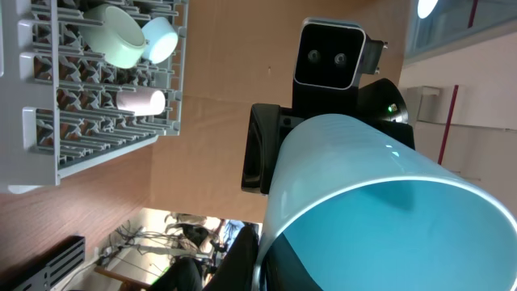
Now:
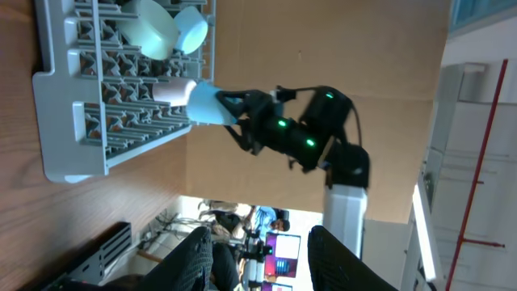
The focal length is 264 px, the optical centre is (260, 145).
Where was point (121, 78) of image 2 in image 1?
[80, 85]
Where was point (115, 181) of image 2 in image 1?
[70, 192]
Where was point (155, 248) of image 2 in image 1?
[115, 264]
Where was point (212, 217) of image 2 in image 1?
[179, 231]
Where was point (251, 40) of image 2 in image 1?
[222, 54]
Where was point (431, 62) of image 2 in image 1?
hidden
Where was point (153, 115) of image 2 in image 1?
[116, 123]
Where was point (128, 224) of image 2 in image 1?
[82, 238]
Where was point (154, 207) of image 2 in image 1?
[113, 220]
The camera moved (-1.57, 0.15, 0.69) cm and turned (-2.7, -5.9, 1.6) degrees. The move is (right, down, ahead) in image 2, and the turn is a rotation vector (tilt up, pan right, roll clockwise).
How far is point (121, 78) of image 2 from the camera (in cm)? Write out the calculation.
Same point in image 1: (80, 85)
Lens distortion: small
Without the rotation = (80, 85) rotated by (2.7, 5.9, -1.6) degrees = (114, 80)
Shift in x = 114 - 121 = -7 px, too small to triangulate
Depth ~ 42.3 cm
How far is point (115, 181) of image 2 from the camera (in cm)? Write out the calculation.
Same point in image 1: (70, 192)
Lens distortion: small
Without the rotation = (70, 192) rotated by (2.7, 5.9, -1.6) degrees = (111, 181)
Shift in x = 111 - 115 = -4 px, too small to triangulate
Depth ~ 57.0 cm
